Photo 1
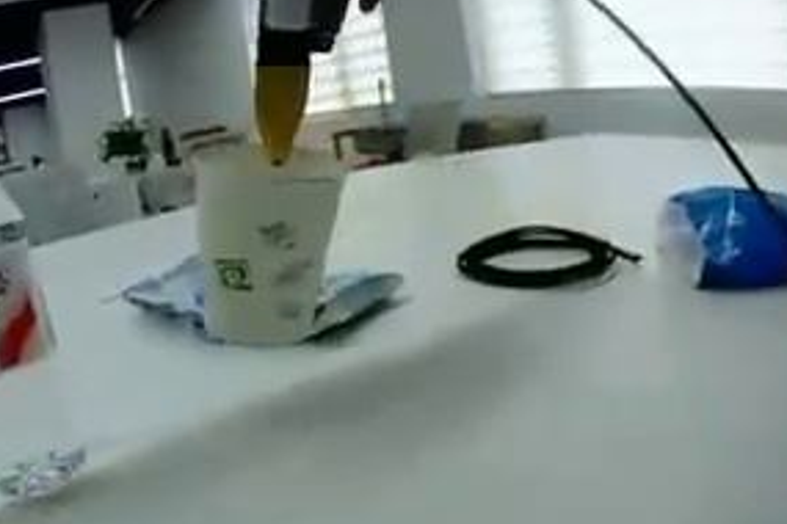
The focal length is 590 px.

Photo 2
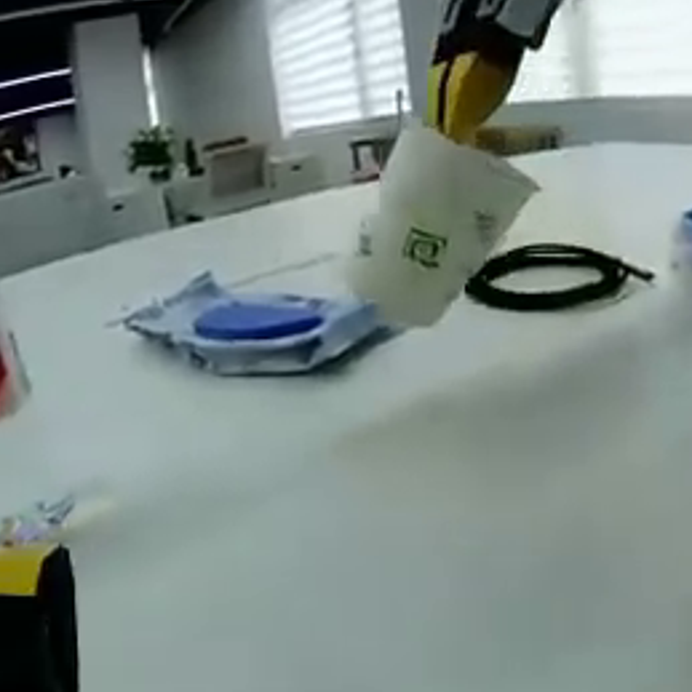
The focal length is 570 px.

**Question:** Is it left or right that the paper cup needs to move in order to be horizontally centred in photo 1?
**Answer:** Right

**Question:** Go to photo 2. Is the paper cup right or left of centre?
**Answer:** Right

